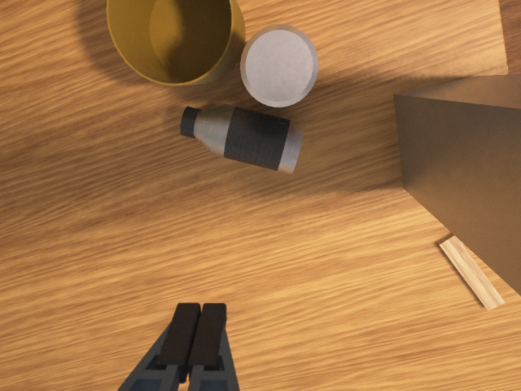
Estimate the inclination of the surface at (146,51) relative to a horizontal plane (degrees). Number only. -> 89
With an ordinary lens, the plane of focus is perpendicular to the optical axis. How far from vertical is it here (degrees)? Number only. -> 72
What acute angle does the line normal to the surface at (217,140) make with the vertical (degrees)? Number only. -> 14
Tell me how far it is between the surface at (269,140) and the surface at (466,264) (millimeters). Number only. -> 269
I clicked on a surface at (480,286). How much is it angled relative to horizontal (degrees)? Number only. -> 0
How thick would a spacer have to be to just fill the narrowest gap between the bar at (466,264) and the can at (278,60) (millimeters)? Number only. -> 230
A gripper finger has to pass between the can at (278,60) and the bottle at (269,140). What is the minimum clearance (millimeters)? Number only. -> 15
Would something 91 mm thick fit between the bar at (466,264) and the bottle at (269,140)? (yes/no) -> Yes.
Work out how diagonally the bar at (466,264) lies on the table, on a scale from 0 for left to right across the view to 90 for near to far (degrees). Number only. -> 51
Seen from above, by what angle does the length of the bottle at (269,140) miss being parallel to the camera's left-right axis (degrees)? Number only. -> 13
